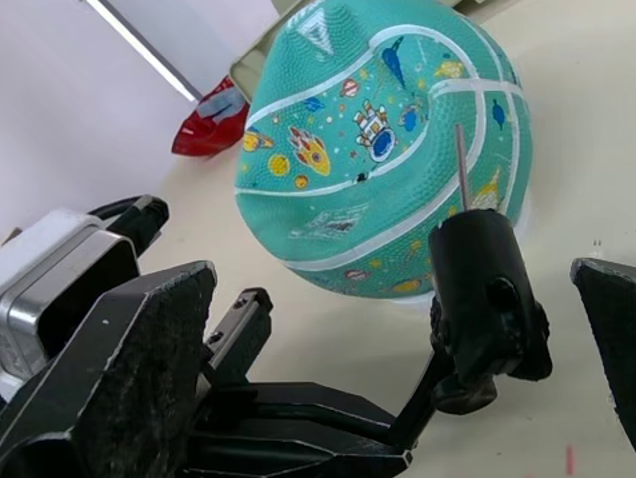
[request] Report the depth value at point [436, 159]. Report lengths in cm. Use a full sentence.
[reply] The camera depth at point [436, 159] is 21.6 centimetres.
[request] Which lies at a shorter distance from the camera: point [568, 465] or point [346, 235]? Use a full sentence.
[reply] Between point [568, 465] and point [346, 235], the one that comes first in depth is point [568, 465].
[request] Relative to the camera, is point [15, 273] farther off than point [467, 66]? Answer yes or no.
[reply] No
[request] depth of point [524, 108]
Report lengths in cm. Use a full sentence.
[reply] The camera's distance to point [524, 108] comes out to 24.9 centimetres.
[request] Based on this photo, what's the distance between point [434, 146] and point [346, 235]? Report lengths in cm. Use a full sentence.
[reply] From point [434, 146] to point [346, 235] it is 5.8 centimetres.
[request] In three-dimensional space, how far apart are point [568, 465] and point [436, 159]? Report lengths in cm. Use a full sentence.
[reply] The straight-line distance between point [568, 465] and point [436, 159] is 12.8 centimetres.
